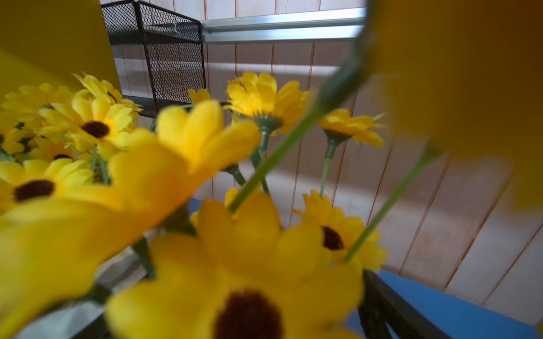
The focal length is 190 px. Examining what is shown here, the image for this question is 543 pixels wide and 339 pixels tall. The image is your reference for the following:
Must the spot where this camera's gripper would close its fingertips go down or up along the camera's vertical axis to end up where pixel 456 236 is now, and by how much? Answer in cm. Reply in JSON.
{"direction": "down", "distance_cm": 5.1}

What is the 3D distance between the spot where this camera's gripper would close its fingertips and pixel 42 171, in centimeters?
15.6

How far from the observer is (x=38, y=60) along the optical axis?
0.19 meters

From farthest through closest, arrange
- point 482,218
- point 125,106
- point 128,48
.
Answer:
point 128,48, point 482,218, point 125,106

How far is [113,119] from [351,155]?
1.091 ft

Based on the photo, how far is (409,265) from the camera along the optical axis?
0.34m

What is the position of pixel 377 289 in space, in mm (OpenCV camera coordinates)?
(46, 45, 75)

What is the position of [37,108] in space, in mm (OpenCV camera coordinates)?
(-154, -38, 131)

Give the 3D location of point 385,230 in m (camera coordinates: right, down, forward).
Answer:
(0.226, 0.106, 0.343)

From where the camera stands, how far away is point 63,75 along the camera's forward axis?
212 mm

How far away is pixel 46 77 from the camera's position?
0.657ft

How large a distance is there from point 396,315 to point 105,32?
365 mm

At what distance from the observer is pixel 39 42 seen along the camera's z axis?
0.19 metres

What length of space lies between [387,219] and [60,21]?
51.5 centimetres

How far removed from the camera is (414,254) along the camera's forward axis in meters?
0.33

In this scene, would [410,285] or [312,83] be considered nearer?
[410,285]

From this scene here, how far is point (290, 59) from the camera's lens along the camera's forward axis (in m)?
0.33

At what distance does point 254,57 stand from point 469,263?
0.48 m

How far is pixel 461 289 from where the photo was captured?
1.036 feet

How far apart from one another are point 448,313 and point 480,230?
0.20 metres

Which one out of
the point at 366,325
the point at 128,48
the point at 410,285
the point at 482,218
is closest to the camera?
the point at 366,325

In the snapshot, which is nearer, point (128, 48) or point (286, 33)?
point (286, 33)

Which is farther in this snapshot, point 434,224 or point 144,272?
point 434,224

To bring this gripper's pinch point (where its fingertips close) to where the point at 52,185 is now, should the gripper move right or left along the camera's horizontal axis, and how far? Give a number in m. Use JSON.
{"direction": "left", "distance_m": 0.140}

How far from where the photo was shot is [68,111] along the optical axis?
122 millimetres

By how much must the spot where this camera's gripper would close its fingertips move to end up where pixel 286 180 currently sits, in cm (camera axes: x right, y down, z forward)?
(5.4, -2.4, 30.5)

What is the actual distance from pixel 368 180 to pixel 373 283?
0.972 ft
